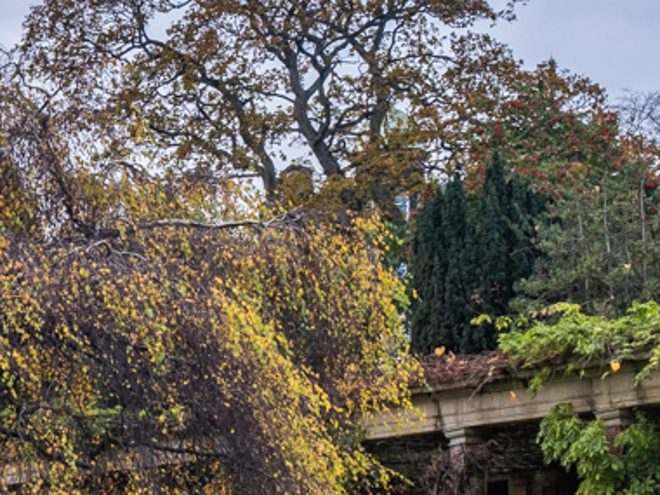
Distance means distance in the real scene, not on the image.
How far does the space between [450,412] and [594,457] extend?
2225 mm

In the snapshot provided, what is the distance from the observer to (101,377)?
12.0 meters

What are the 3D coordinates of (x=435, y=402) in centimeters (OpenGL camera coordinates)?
(125, -187, -1881)

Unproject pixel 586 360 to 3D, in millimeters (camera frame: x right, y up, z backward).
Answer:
(2713, -1215, -16921)

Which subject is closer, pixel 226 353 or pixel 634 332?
pixel 226 353

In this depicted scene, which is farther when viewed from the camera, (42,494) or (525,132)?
(525,132)

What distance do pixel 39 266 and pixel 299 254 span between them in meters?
2.98

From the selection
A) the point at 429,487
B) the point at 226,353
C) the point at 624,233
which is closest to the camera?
the point at 226,353

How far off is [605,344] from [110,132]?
6.20m

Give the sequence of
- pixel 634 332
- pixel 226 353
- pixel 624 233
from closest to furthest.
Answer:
pixel 226 353
pixel 634 332
pixel 624 233

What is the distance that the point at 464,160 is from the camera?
2945 centimetres

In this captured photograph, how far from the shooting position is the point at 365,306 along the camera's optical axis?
14351 millimetres

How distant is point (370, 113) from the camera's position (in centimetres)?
3020

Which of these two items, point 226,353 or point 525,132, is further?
point 525,132

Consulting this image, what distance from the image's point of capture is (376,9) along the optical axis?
30.2m

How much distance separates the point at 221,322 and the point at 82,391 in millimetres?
1320

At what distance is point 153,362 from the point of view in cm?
1184

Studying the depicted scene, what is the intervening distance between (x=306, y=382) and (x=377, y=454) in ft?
28.9

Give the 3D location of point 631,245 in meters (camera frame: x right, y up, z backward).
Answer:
(4.48, 0.02, -23.84)

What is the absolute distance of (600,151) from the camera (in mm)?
26510

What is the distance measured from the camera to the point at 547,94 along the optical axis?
2872 cm

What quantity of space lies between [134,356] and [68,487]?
141 centimetres

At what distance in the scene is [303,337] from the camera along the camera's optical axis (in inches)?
569
